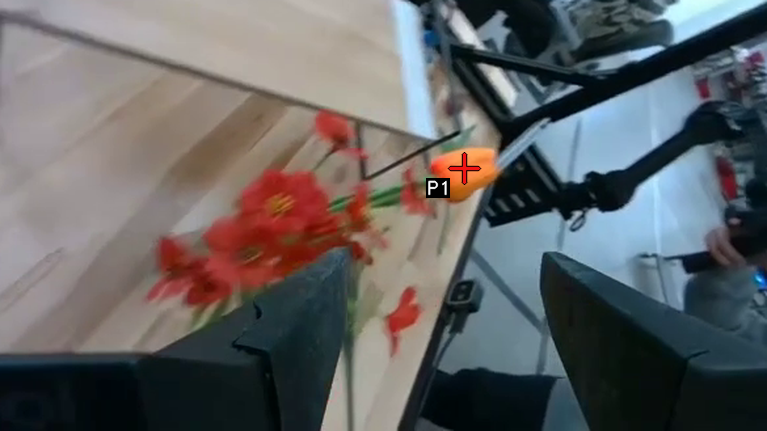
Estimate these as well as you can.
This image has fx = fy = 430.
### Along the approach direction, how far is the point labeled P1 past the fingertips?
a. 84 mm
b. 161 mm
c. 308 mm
b

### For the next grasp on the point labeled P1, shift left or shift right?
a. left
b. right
b

